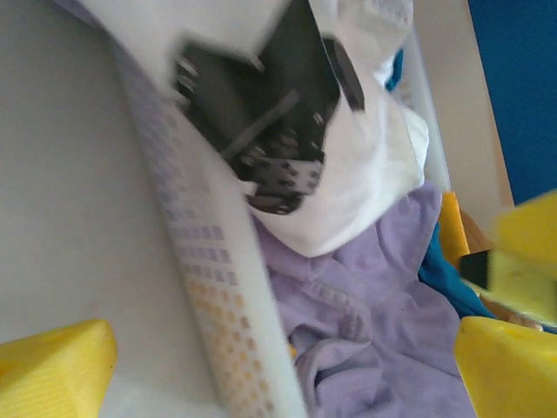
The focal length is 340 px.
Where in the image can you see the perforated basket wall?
(210,262)

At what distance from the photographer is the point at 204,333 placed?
0.211 metres

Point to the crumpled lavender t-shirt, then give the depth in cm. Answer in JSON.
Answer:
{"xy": [374, 349], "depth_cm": 22.4}

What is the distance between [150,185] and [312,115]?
0.129 metres

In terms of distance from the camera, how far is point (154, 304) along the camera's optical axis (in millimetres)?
198

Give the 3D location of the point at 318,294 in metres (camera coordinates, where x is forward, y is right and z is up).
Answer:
(0.207, 0.024, -0.052)

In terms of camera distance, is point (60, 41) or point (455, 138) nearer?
point (60, 41)

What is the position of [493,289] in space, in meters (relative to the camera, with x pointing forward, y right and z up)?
(0.215, 0.137, -0.051)

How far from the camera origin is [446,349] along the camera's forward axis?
0.245m

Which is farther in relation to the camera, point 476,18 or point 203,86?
point 476,18

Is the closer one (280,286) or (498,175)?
(280,286)

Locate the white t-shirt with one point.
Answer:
(365, 174)

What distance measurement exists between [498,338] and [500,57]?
455mm

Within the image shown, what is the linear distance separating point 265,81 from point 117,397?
175 millimetres

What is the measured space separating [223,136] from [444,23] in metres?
0.444

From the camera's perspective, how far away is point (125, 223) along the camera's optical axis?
0.192m

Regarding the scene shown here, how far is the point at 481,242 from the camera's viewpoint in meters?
0.431

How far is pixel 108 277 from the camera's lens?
0.181 meters

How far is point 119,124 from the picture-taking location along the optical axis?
0.642ft

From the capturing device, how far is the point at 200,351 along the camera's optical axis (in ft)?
0.711
